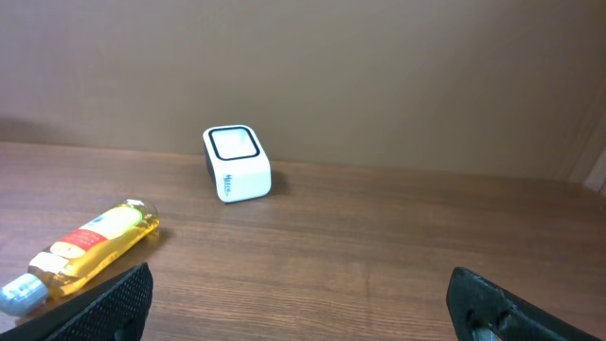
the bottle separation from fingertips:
0.311 m
